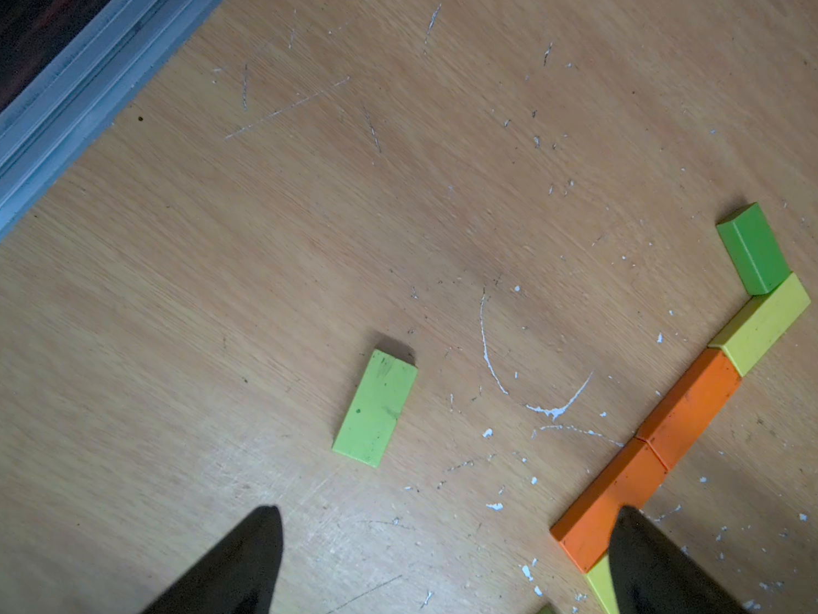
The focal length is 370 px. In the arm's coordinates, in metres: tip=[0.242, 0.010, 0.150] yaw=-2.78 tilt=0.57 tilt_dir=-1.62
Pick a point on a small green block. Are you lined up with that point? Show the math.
Small green block: at (382, 393)
Spot straight below the gripper: (382, 417)
Offset right in the image ≈ 0.000 m
Offset up in the image ≈ 0.014 m
Image right, in the arm's axes = (cos(yaw), sin(yaw)) = (cos(-2.78), sin(-2.78)) = (-0.935, -0.354)
Image up, in the arm's axes = (-sin(yaw), cos(yaw)) = (0.354, -0.935)
Move = offset right × image right + offset up × image up = 0.000 × (-0.935, -0.354) + 0.014 × (0.354, -0.935) = (0.005, -0.013) m
Target = tip + move = (0.242, 0.010) + (0.005, -0.013) = (0.247, -0.003) m
Distance to move = √(0.005² + (-0.013)²) = 0.014 m
Lined up (within 0.02 m)? 0.014 < 0.02, so yes
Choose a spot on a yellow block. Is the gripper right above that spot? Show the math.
Yellow block: at (771, 310)
Spot straight below the gripper: (382, 417)
Offset right in the image ≈ 0.302 m
Offset up in the image ≈ 0.062 m
Image right, in the arm's axes = (cos(yaw), sin(yaw)) = (cos(-2.78), sin(-2.78)) = (-0.935, -0.354)
Image up, in the arm's axes = (-sin(yaw), cos(yaw)) = (0.354, -0.935)
Move = offset right × image right + offset up × image up = 0.302 × (-0.935, -0.354) + 0.062 × (0.354, -0.935) = (-0.260, -0.165) m
Target = tip + move = (0.242, 0.010) + (-0.260, -0.165) = (-0.018, -0.155) m
Distance to move = √((-0.260)² + (-0.165)²) = 0.308 m
Lined up (within 0.02 m)? 0.308 ≥ 0.02, so no
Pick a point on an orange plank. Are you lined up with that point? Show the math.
Orange plank: at (631, 478)
Spot straight below the gripper: (382, 417)
Offset right in the image ≈ 0.172 m
Offset up in the image ≈ -0.048 m
Image right, in the arm's axes = (cos(yaw), sin(yaw)) = (cos(-2.78), sin(-2.78)) = (-0.935, -0.354)
Image up, in the arm's axes = (-sin(yaw), cos(yaw)) = (0.354, -0.935)
Move = offset right × image right + offset up × image up = 0.172 × (-0.935, -0.354) + (-0.048) × (0.354, -0.935) = (-0.178, -0.016) m
Target = tip + move = (0.242, 0.010) + (-0.178, -0.016) = (0.064, -0.006) m
Distance to move = √((-0.178)² + (-0.016)²) = 0.179 m
Lined up (within 0.02 m)? 0.179 ≥ 0.02, so no
